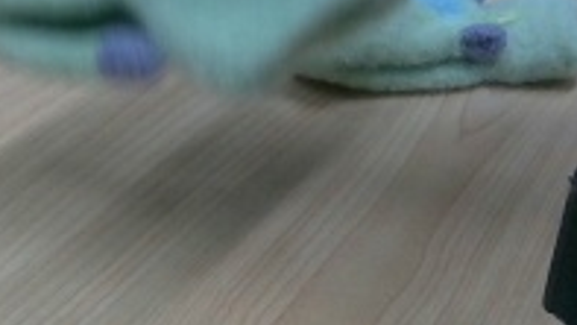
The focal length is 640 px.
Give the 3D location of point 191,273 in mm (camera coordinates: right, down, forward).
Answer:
(-28, 32, 181)

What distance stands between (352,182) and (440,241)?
0.04 metres

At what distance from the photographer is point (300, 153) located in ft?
0.74

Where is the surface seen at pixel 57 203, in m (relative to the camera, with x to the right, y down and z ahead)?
(-0.079, 0.014, 0.208)

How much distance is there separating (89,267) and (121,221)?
0.072 ft

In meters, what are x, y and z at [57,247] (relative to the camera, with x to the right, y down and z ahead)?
(-0.072, 0.027, 0.190)

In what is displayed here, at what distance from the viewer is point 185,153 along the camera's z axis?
0.754 feet

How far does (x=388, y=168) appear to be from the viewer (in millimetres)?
219

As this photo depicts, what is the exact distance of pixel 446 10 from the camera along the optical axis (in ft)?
0.86

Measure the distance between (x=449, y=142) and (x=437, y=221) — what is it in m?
0.04

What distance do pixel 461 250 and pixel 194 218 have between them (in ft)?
0.26

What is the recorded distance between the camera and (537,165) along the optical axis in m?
0.22

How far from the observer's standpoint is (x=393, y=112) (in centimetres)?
24.7

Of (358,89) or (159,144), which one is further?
(358,89)

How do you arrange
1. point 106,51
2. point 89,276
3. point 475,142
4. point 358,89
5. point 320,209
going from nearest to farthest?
point 106,51 → point 89,276 → point 320,209 → point 475,142 → point 358,89

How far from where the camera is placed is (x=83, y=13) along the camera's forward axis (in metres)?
0.15

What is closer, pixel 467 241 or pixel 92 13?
pixel 92 13

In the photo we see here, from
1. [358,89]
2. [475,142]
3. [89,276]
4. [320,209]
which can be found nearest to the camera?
[89,276]

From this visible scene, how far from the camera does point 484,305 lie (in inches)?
6.75

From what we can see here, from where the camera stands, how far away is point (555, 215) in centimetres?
19.9

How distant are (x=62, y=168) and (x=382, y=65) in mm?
127

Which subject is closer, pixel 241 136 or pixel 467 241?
pixel 467 241
